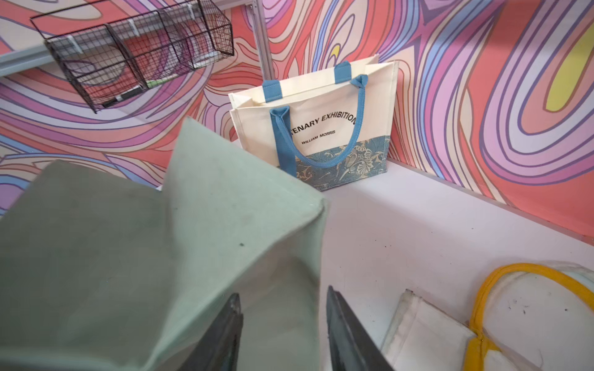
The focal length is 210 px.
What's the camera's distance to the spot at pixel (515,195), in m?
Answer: 0.438 metres
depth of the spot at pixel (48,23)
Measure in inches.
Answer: 17.2 inches
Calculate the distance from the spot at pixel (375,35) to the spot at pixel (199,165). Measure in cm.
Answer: 52.2 centimetres
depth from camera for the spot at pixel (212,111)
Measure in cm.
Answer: 74.4 centimetres
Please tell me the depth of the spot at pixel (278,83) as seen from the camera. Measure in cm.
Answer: 45.2 centimetres
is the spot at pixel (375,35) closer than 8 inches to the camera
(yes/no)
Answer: no
